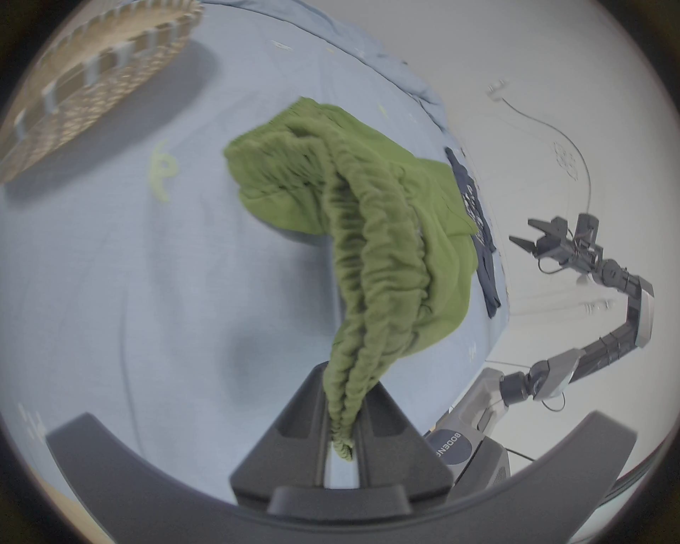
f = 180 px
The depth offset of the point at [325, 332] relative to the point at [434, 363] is -0.084 m.
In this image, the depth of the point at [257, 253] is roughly 0.120 m.
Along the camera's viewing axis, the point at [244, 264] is 0.113 m out.
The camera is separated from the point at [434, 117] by 0.636 m.
